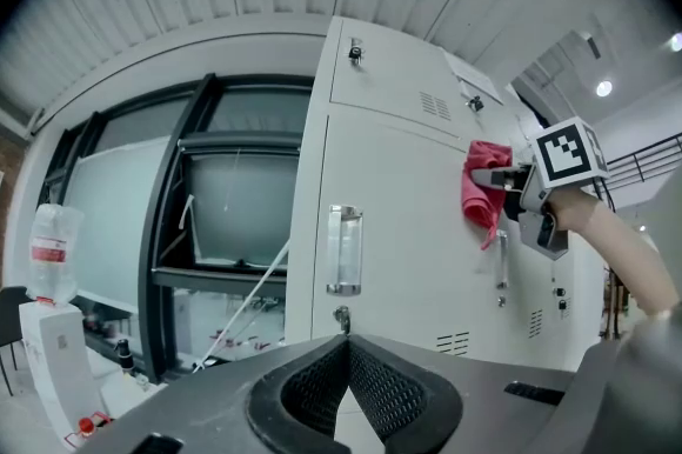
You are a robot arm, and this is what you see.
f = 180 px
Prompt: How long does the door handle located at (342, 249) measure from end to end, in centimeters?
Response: 10.8 centimeters

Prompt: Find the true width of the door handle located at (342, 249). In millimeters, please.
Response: 41 millimeters

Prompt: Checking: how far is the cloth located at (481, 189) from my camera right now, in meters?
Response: 0.231 meters

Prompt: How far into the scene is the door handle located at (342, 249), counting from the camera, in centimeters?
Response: 20.9 centimeters

